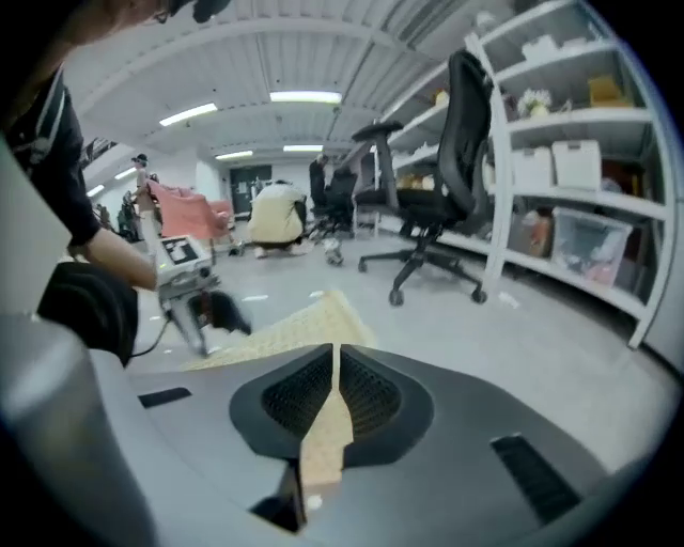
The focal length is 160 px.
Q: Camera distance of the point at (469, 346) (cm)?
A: 37.5 centimeters.
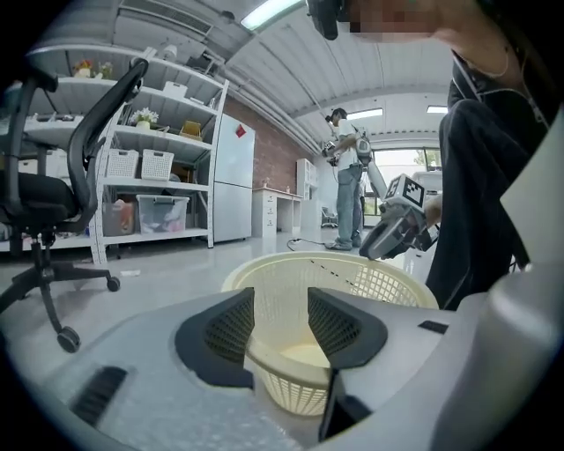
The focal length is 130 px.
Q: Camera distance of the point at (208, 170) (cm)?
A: 129.4 centimeters.
